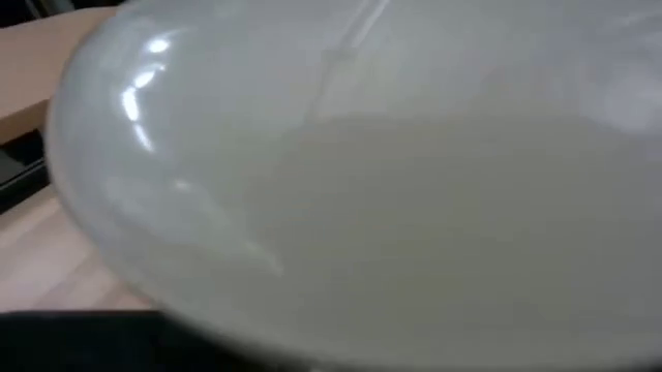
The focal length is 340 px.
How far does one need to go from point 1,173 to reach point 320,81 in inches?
13.49

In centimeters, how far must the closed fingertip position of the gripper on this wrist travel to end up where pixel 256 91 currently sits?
8.9

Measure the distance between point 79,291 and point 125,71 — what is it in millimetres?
161

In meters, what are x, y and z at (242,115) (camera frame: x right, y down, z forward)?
(-0.040, -0.033, 0.147)

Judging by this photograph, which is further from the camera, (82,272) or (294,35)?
(82,272)

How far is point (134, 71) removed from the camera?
0.146 m

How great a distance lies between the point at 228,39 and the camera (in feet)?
0.512

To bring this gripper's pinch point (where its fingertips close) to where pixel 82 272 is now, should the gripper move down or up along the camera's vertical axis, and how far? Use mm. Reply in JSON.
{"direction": "down", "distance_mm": 40}

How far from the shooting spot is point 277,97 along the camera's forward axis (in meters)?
0.152

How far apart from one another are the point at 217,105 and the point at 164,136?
0.026m

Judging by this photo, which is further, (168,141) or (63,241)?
(63,241)

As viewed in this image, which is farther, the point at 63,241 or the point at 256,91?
the point at 63,241

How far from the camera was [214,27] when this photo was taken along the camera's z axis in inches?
6.16

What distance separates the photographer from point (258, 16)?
0.162 metres

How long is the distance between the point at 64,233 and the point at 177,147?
209mm

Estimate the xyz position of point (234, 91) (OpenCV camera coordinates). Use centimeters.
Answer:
(-4.5, -4.4, 15.0)

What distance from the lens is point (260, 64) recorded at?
6.12 inches

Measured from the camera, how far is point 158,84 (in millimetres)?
146

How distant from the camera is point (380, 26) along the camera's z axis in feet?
0.558

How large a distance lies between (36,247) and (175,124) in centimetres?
21.5

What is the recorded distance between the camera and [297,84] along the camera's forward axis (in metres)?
0.156

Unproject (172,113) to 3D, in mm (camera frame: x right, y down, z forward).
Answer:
(-69, -33, 143)

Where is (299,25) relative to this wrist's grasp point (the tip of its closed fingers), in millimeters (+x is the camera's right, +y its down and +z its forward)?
(-27, -99, 54)

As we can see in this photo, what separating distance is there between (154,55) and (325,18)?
82mm
